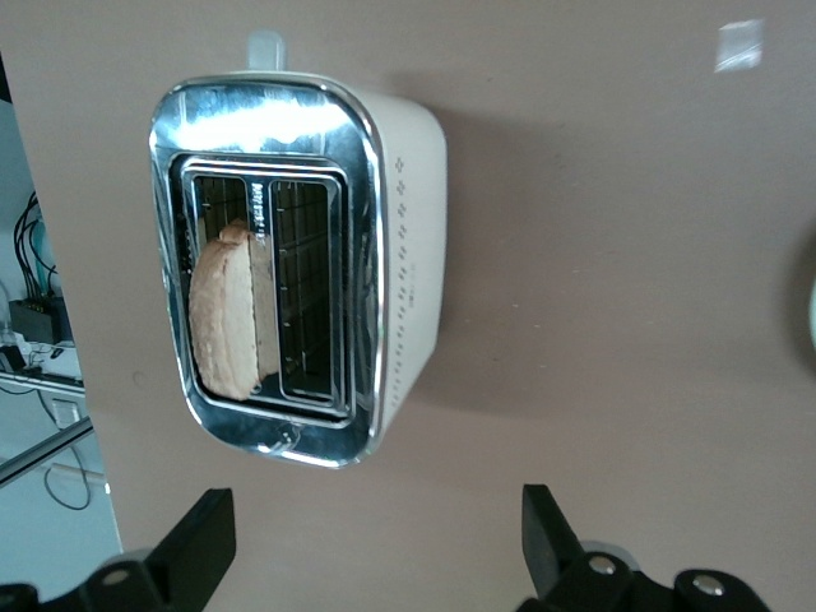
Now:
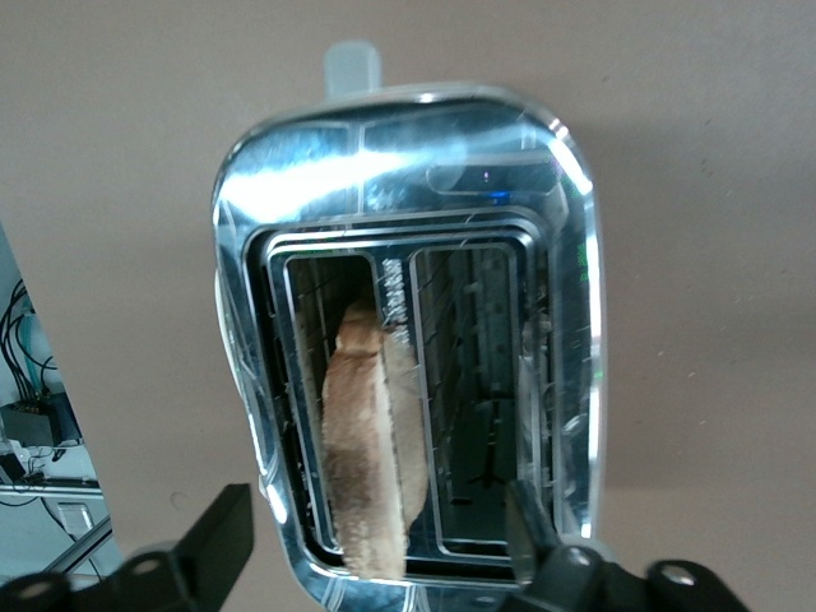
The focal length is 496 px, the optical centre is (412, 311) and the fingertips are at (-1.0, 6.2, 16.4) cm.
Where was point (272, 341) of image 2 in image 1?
[184, 232]
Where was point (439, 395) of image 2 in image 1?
[297, 290]
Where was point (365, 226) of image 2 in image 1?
[241, 159]
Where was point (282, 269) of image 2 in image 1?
[190, 182]
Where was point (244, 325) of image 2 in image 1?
[164, 217]
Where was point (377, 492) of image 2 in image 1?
[219, 326]
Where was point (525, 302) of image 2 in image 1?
[336, 223]
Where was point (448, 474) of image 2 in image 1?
[301, 349]
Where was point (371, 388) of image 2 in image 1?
[225, 261]
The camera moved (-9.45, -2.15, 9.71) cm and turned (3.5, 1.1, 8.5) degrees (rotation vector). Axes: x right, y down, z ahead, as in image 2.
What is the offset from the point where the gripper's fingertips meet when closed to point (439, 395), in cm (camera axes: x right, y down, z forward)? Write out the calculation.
Match in image 1: (297, 290)
Lens distortion: small
Corrected for the turn = (297, 290) rotated by (-3.5, -1.1, -8.5) degrees = (287, 338)
Disparity in x = 287 - 439 = -152 px
Pixels from centre = 287 - 412 = -125 px
Depth = (focal length * move right - pixels from centre * move ahead) / disparity = (496 * (-9.45) - (-125) * 9.71) / (-152) = (-4687.2 - (-1213.75)) / (-152) = -3473.45 / (-152) = 22.9 cm
Right of the camera = (x - centre x) * depth / focal length = (439 - 412) * 22.9 / 496 = 1.2 cm
Down from the camera = (y - centre y) * depth / focal length = (395 - 311) * 22.9 / 496 = 3.9 cm
Offset = (right, down, depth) - fingertips = (1.2, 3.9, 22.9) - (-1.0, 6.2, 16.4) = (2.2, -2.3, 6.5) cm
Between the fingers? no
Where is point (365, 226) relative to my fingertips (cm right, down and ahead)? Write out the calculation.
Match in image 1: (241, 159)
Lens distortion: small
Corrected for the turn = (241, 159) rotated by (-3.5, -1.1, -8.5) degrees = (215, 218)
Disparity in x = 215 - 365 = -150 px
Pixels from centre = 215 - 412 = -197 px
Depth = (focal length * move right - pixels from centre * move ahead) / disparity = (496 * (-9.45) - (-197) * 9.71) / (-150) = (-4687.2 - (-1912.87)) / (-150) = -2774.33 / (-150) = 18.5 cm
Right of the camera = (x - centre x) * depth / focal length = (365 - 412) * 18.5 / 496 = -1.8 cm
Down from the camera = (y - centre y) * depth / focal length = (226 - 311) * 18.5 / 496 = -3.2 cm
Offset = (right, down, depth) - fingertips = (-1.8, -3.2, 18.5) - (-1.0, 6.2, 16.4) = (-0.8, -9.4, 2.1) cm
Between the fingers? no
